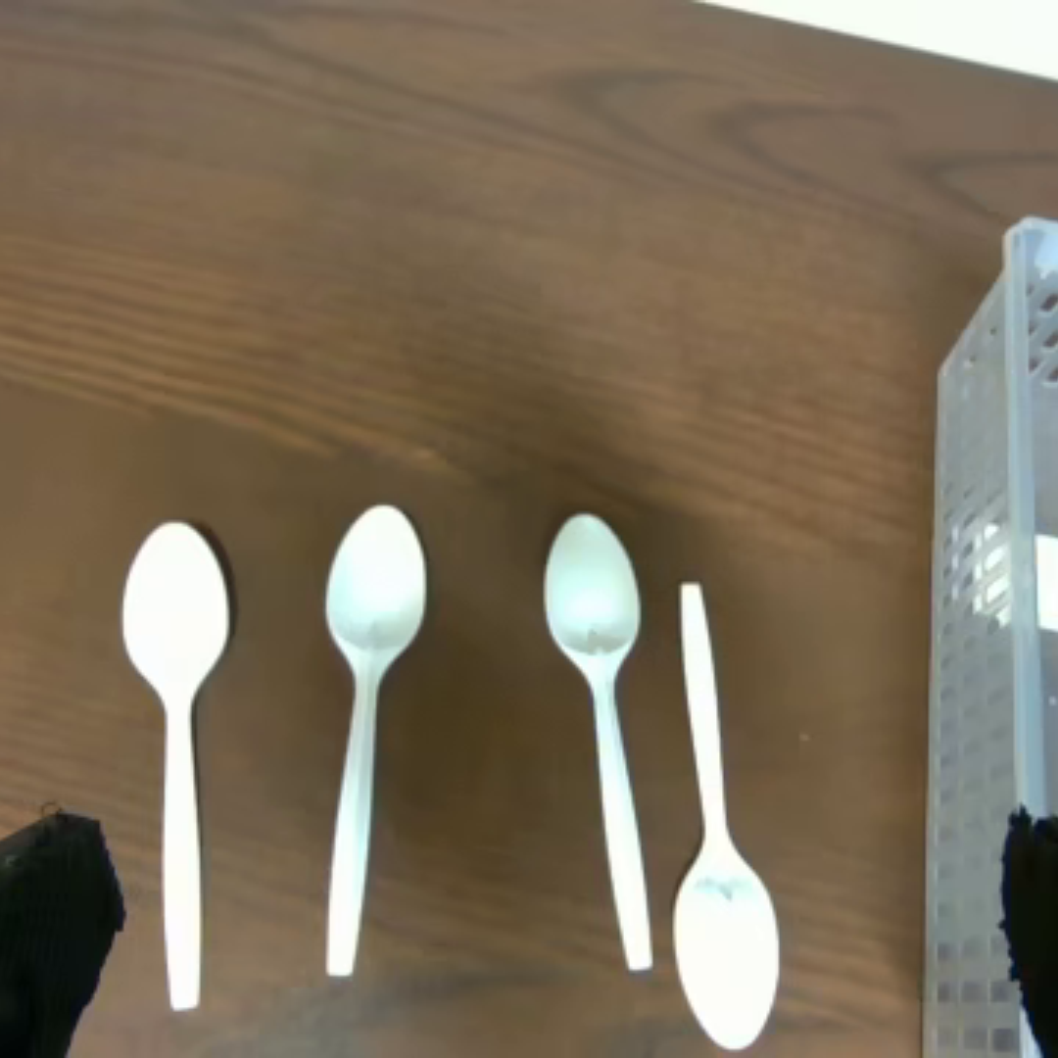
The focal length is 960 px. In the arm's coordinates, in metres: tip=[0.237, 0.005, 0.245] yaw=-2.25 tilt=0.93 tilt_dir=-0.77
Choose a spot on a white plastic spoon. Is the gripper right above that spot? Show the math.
White plastic spoon: at (177, 586)
Where the gripper would land: (445, 968)
Offset right in the picture ≈ -0.109 m
Offset up in the picture ≈ 0.128 m
Picture right, in the arm's axes = (cos(yaw), sin(yaw)) = (cos(-2.25), sin(-2.25)) = (-0.628, -0.778)
Picture up, in the arm's axes = (-sin(yaw), cos(yaw)) = (0.778, -0.628)
Move = offset right × picture right + offset up × picture up = -0.109 × (-0.628, -0.778) + 0.128 × (0.778, -0.628) = (0.168, 0.004) m
Goal = tip + move = (0.237, 0.005) + (0.168, 0.004) = (0.405, 0.009) m
Distance to move = √(0.168² + 0.004²) = 0.168 m
Lined up (within 0.02 m)? 0.168 ≥ 0.02, so no
